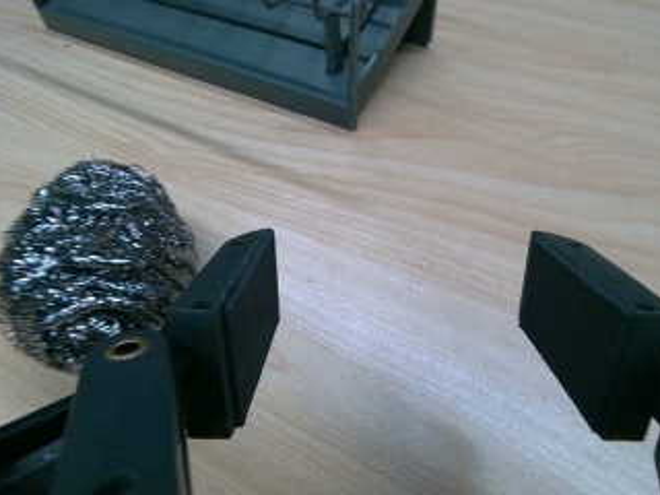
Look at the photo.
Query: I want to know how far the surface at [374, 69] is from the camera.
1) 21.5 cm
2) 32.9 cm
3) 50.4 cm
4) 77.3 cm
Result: 1
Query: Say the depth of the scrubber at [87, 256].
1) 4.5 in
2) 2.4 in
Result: 1
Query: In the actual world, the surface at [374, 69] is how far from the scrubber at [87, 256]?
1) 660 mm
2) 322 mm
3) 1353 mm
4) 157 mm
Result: 4
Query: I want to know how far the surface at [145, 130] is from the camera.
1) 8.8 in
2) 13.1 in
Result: 1
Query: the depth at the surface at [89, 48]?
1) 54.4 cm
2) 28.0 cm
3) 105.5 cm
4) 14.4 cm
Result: 2
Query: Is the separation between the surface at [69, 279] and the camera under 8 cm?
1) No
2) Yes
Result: 1
